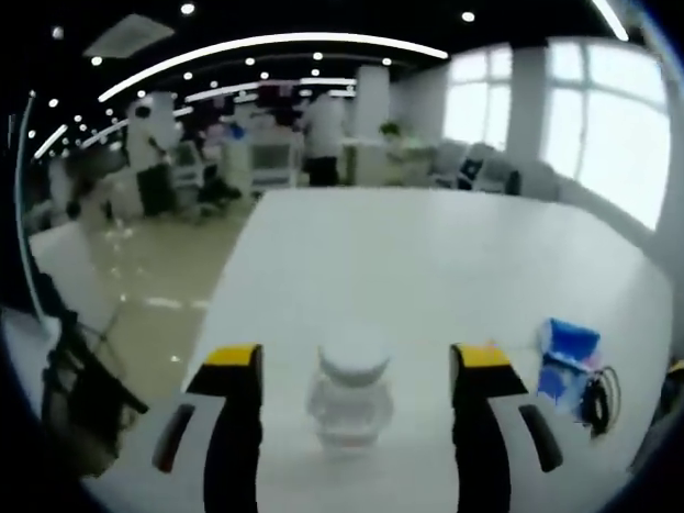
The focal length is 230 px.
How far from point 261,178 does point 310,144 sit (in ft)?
2.308

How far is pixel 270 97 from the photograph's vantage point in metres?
2.360

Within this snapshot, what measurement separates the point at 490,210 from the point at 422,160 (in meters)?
2.356

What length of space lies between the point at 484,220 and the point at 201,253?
225.4cm

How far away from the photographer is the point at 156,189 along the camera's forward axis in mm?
2375

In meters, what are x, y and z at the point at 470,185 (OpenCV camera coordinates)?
(1.315, -0.731, 2.068)

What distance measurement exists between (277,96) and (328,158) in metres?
1.141

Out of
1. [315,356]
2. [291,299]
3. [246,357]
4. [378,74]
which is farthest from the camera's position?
[378,74]

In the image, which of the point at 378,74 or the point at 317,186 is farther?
the point at 378,74

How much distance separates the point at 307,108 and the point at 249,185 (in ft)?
3.374

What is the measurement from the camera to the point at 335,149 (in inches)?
95.22

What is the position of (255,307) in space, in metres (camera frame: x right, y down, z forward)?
(-0.142, 0.082, 0.358)

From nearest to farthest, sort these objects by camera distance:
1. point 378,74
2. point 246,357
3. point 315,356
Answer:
point 246,357
point 315,356
point 378,74

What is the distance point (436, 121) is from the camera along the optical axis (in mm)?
3910

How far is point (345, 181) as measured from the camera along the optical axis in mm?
3178

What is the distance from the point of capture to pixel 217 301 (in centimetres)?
35.9

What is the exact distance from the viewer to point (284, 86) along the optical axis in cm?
233.5

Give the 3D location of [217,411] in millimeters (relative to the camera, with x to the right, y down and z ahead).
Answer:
(-41, 51, 56)

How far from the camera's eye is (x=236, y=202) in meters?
2.872

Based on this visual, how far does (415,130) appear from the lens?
15.363ft

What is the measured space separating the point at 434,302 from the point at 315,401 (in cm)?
31.3

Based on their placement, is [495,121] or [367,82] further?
[367,82]

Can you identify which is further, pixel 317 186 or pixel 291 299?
pixel 317 186
